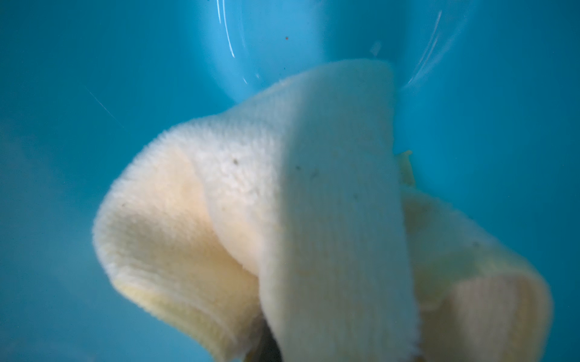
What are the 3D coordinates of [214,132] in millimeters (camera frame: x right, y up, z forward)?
(-24, 14, 64)

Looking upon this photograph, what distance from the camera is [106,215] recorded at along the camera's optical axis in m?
0.067

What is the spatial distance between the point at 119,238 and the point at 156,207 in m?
0.014

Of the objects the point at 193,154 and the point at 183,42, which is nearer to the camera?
the point at 193,154

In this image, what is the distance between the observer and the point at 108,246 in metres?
0.064

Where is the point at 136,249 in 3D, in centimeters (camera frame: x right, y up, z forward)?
(-5.0, -2.1, 6.6)

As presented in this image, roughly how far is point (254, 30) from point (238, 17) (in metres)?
0.013

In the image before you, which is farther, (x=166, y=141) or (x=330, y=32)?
(x=330, y=32)

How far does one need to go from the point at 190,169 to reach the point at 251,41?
12.5cm

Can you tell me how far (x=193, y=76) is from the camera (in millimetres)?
146

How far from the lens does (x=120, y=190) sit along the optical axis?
69 millimetres

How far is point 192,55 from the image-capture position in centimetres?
14.3

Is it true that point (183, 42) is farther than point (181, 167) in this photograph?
Yes

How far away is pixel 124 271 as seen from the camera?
0.207 ft

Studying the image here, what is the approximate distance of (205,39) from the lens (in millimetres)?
144

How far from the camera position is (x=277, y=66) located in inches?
6.17

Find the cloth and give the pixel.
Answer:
[251,187]

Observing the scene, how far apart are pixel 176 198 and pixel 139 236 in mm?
17
